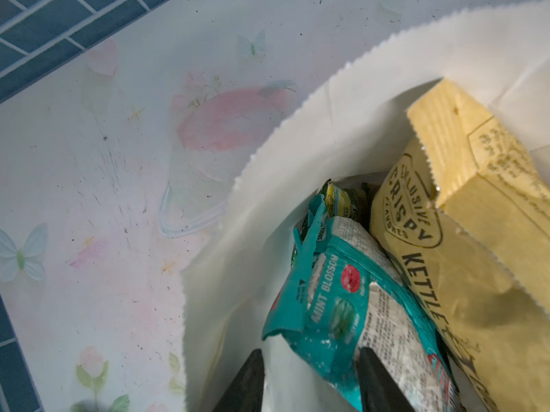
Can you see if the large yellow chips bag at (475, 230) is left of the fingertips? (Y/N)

N

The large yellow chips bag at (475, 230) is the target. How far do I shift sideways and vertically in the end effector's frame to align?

The gripper should go 6.0 cm right and 4.9 cm up.

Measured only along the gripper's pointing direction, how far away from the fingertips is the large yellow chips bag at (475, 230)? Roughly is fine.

Something like 1 centimeter.

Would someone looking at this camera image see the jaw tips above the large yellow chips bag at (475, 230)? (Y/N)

N.

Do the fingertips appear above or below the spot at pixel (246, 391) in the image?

The fingertips appear above the spot at pixel (246, 391) in the image.

